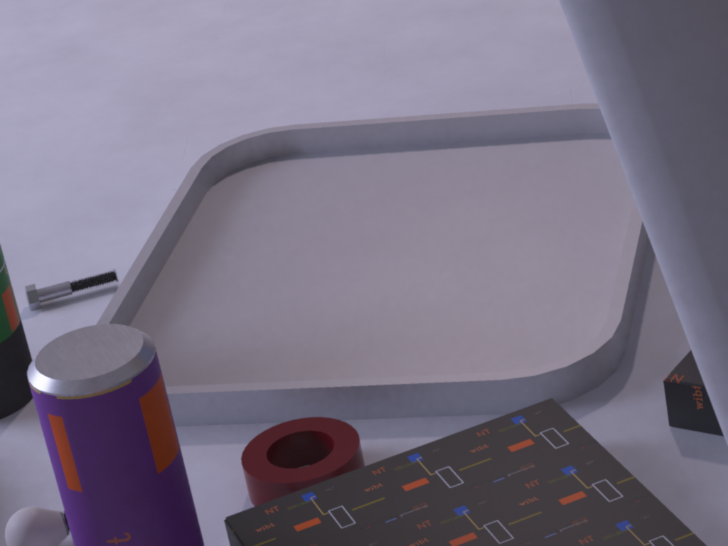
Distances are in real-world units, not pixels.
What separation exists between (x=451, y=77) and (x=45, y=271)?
1.010 ft

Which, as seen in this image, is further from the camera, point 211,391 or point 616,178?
point 616,178

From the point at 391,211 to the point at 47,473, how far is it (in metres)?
0.284

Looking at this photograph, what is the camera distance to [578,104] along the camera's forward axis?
134.9cm

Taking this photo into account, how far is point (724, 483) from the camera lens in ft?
3.312

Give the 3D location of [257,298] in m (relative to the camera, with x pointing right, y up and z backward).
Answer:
(-0.058, -0.014, -1.236)

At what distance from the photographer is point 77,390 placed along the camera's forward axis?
912mm

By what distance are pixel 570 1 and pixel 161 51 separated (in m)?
1.076

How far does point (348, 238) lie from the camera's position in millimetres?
1281

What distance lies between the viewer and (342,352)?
1.167 m

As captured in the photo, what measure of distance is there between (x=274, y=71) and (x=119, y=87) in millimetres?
108

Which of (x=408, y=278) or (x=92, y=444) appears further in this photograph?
(x=408, y=278)

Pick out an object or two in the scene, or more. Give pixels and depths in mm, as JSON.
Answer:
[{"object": "tray", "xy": [392, 269], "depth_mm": 1239}]

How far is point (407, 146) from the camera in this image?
137.8cm

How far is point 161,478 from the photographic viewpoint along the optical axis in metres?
0.941

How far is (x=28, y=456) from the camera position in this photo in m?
1.135

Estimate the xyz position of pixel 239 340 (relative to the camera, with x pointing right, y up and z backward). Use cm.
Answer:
(-6.5, -3.5, -119.7)

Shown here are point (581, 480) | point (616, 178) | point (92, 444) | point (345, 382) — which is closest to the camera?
point (92, 444)
